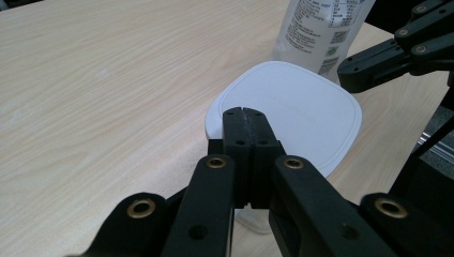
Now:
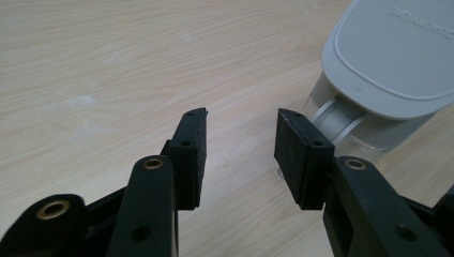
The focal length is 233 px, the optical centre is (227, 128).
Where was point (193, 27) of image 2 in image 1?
[109, 60]
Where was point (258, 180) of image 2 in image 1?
hidden
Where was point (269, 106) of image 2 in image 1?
[194, 145]
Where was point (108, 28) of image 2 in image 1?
[7, 79]
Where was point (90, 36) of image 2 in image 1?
out of view
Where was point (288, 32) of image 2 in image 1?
[216, 46]
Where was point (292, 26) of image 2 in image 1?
[221, 37]
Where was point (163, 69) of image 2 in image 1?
[74, 122]
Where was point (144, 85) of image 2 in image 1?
[51, 148]
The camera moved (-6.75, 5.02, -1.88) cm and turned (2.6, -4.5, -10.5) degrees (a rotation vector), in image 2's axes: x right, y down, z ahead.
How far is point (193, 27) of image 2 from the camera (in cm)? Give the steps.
Match in image 1: (109, 60)
Lens distortion: small
Without the rotation = (109, 60) rotated by (-2.6, 4.5, 10.5) degrees = (145, 56)
Parallax in x = 145 - 193 = -48 px
Pixels from centre = 145 - 227 = -82 px
Depth = (focal length * move right - pixels from centre * move ahead) / parallax = (233 * (-6.75) - (-82) * (-1.88)) / (-48) = (-1572.75 - 154.16) / (-48) = -1726.91 / (-48) = 36.0 cm
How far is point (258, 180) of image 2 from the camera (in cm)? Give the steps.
Match in image 1: hidden, so can't triangulate
Depth by eye: about 21.1 cm
